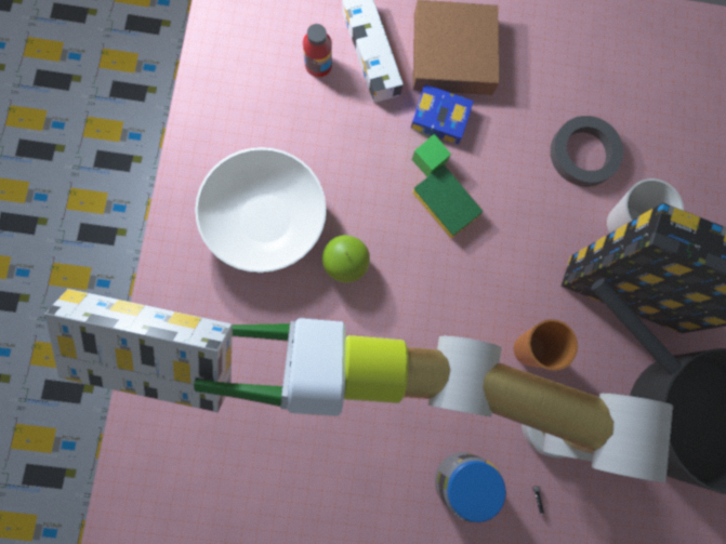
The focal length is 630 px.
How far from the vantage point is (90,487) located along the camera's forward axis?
1.674 metres

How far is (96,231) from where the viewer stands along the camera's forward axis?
179.9 centimetres

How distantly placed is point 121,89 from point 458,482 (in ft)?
5.138

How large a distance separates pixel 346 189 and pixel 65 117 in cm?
122.7

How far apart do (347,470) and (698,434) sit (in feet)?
1.786

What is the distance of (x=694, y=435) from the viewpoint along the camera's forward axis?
959 mm

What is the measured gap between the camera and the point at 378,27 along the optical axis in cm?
102.3

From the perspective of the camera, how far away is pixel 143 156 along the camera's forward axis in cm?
184.5

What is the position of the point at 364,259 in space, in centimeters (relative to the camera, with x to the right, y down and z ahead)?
(0.2, -1.9, 93.5)

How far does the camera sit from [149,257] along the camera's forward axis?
97.9 centimetres

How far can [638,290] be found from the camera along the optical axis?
0.872m

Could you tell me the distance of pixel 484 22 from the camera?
1.030m

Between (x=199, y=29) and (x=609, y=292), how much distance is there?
2.524ft

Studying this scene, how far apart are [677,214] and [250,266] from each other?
580 millimetres

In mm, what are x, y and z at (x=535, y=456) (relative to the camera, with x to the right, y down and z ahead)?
(261, 280, 948)

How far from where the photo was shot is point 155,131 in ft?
6.105

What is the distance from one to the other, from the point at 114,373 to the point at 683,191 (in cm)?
90.9

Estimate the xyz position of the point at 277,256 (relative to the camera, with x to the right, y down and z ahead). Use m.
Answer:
(-0.130, -0.023, 0.970)
